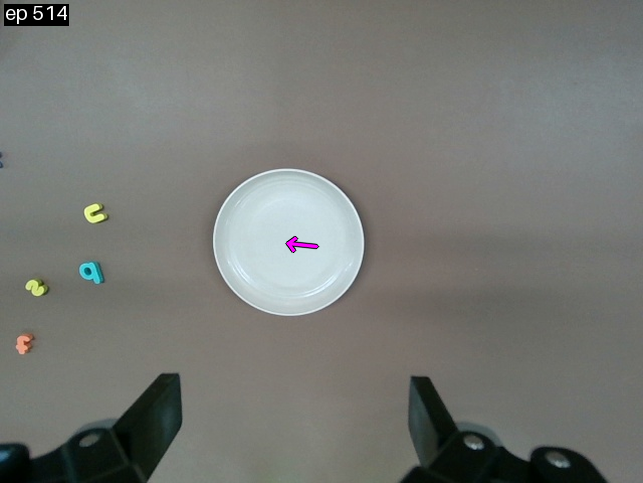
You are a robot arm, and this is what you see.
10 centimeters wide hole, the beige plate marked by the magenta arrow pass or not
no
